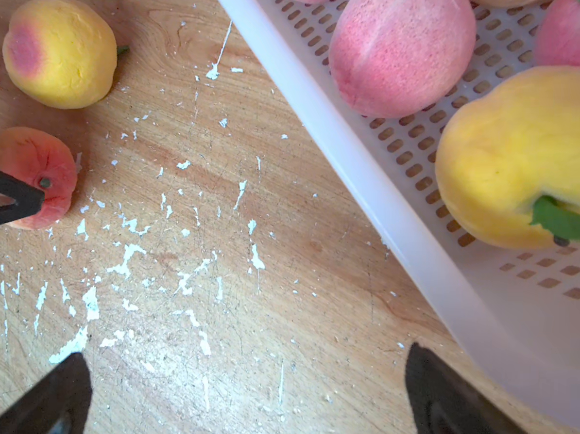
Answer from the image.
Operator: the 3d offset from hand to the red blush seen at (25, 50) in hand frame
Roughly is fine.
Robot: Estimate: 6 in left, 2 in up and 7 in forward.
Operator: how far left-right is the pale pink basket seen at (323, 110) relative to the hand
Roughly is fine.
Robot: About 1 in right.
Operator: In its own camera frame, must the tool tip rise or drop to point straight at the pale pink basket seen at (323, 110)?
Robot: The gripper should go up.
